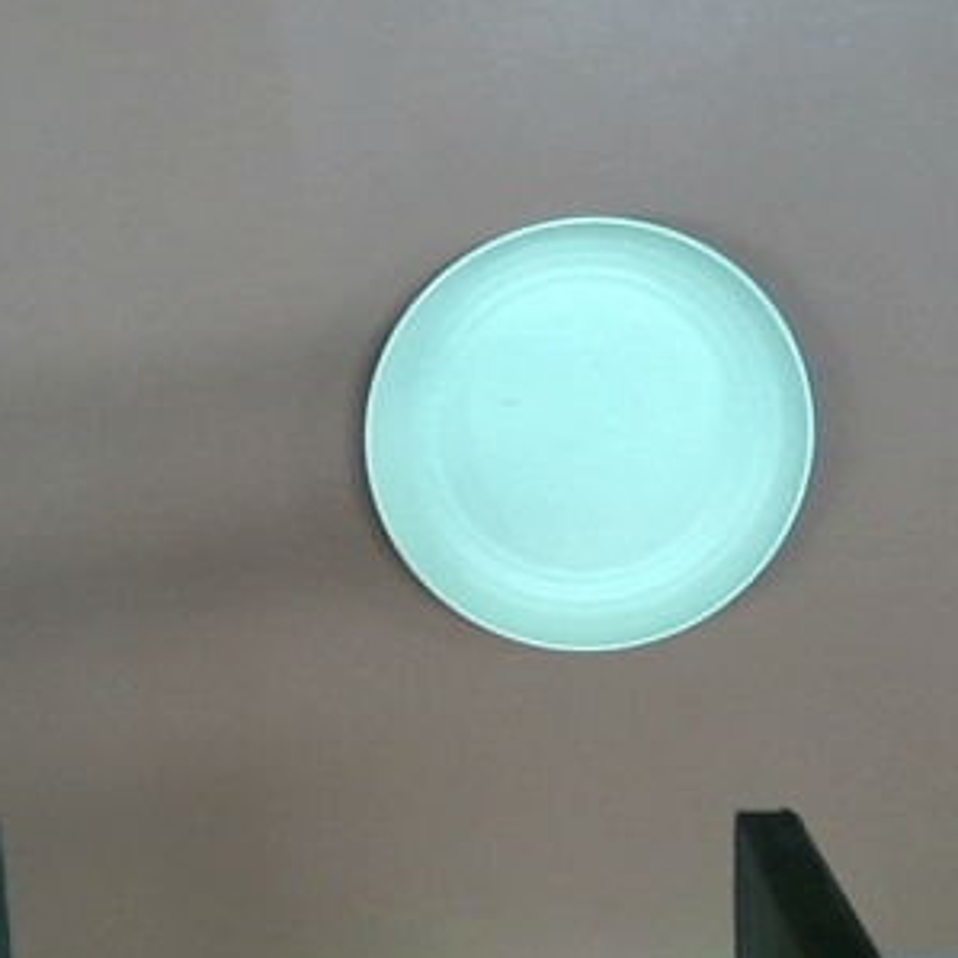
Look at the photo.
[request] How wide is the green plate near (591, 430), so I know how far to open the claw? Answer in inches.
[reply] 9.1 inches
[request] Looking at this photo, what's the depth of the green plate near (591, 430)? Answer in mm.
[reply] 645 millimetres
